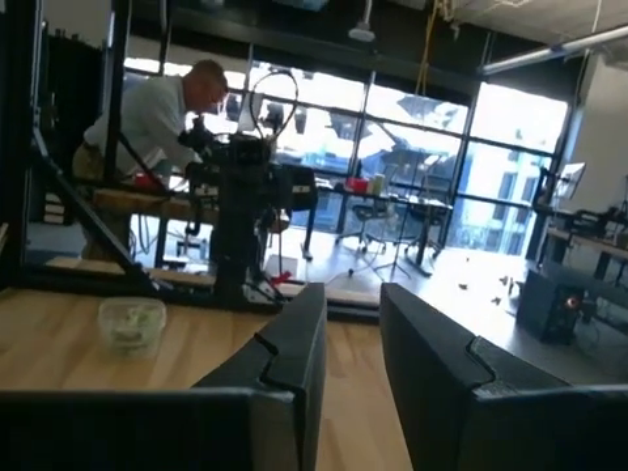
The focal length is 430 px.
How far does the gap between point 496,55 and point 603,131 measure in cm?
137.8

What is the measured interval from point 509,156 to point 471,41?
1.345m

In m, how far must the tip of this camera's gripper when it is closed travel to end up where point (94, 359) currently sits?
0.541

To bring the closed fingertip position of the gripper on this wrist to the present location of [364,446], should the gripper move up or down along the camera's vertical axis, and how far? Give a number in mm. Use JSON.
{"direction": "down", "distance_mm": 216}

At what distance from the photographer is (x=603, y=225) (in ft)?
11.606

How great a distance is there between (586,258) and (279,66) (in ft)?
11.539

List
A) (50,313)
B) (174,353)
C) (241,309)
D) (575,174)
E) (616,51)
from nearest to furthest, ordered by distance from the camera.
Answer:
1. (174,353)
2. (50,313)
3. (241,309)
4. (575,174)
5. (616,51)

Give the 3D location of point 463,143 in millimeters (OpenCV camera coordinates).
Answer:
(1698, -1044, 4784)

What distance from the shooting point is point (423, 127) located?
473.8 centimetres

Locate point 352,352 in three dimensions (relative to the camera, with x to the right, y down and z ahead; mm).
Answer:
(63, 190, 692)

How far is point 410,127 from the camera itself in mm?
4726

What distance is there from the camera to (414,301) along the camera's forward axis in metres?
0.095

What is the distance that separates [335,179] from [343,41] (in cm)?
146.9

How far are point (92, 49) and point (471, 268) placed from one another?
4.340m

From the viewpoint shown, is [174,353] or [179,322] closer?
[174,353]

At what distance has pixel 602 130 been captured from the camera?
170.51 inches

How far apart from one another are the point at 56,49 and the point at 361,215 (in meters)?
3.269

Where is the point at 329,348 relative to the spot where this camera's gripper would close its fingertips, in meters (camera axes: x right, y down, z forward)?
(0.012, 0.165, 0.583)

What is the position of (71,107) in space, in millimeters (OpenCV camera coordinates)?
(-2021, -1063, 3560)

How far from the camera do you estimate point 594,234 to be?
3.505 meters

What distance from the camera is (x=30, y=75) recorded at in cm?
64.4

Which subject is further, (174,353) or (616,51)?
(616,51)

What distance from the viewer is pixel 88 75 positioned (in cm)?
360.7

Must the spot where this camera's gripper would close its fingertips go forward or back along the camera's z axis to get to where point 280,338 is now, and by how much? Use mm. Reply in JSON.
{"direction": "back", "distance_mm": 35}

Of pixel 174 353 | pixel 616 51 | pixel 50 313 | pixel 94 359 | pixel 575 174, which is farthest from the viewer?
pixel 616 51

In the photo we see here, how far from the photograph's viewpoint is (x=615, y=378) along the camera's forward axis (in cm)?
288.3

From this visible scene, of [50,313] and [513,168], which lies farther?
[513,168]
